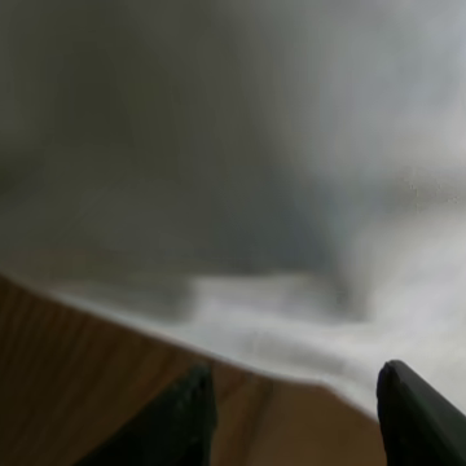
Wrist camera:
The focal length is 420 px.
Along the gripper's pointing direction, how far is the fingertip plane from the white fabric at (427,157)?
It's 14 millimeters.

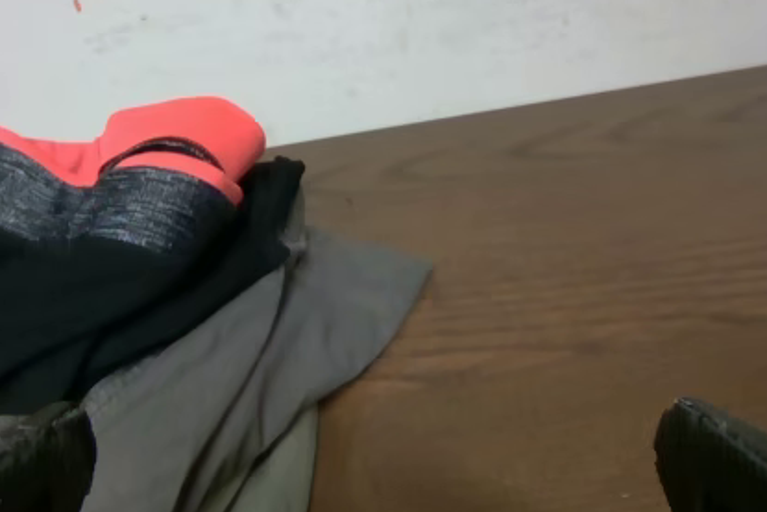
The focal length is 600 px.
Along the gripper's pointing direction, how far is the fingertip plane from the black garment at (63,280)?
It's 124 millimeters.

